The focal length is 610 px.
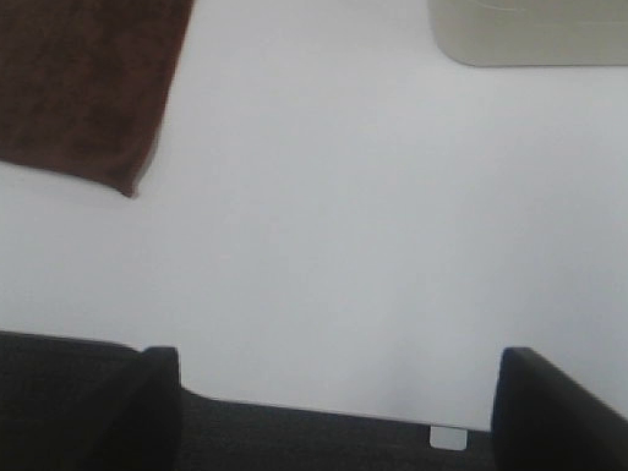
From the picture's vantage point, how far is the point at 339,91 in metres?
0.401

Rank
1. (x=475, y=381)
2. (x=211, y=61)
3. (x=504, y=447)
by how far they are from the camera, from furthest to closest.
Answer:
1. (x=211, y=61)
2. (x=475, y=381)
3. (x=504, y=447)

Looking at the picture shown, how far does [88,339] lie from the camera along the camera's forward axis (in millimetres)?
337

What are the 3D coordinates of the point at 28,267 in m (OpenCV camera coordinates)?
(-0.160, 0.018, 0.354)

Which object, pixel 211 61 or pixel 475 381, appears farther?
pixel 211 61

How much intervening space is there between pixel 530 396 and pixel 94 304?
0.289 m

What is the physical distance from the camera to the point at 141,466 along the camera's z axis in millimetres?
100

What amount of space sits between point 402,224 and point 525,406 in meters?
0.261

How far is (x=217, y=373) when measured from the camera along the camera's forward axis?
0.327 meters

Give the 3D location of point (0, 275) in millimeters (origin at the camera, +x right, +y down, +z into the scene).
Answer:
(-174, 22, 352)

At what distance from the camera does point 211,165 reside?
380 millimetres

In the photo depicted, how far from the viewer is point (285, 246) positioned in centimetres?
35.7

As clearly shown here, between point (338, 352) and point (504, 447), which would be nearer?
point (504, 447)

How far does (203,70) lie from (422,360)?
0.766 ft

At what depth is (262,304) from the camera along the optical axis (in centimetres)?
34.2

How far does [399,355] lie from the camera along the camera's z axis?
0.328 metres

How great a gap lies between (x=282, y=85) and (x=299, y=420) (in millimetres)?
212

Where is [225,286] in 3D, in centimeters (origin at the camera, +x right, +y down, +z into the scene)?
(-5.0, 2.9, 34.7)

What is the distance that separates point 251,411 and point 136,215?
0.133m

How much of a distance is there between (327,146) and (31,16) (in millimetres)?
219

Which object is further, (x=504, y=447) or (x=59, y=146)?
(x=59, y=146)

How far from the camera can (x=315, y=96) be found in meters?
0.399

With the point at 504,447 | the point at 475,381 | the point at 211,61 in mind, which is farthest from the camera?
the point at 211,61
